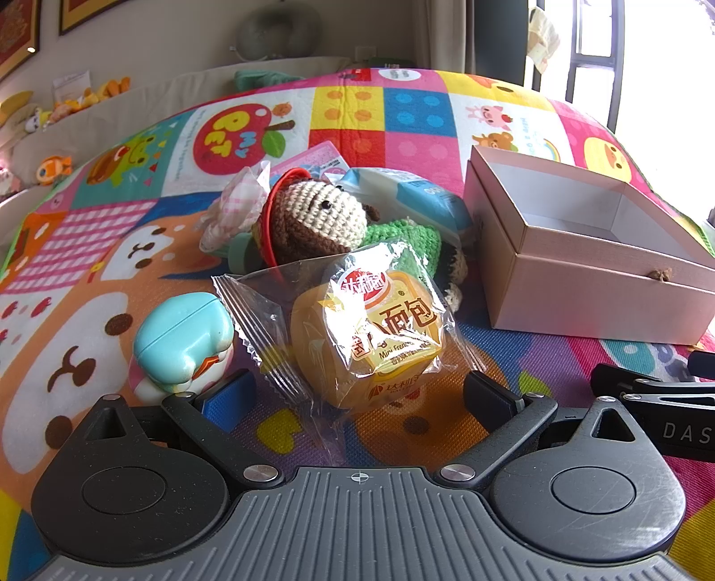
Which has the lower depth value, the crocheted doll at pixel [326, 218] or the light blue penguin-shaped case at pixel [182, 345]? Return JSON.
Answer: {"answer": "light blue penguin-shaped case"}
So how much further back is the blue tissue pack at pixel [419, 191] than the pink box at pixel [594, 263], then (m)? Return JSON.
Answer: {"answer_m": 0.079}
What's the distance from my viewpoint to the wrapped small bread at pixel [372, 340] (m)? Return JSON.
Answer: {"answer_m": 0.119}
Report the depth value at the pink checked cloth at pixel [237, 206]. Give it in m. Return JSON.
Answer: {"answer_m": 0.207}
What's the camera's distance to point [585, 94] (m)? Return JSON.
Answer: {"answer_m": 2.019}
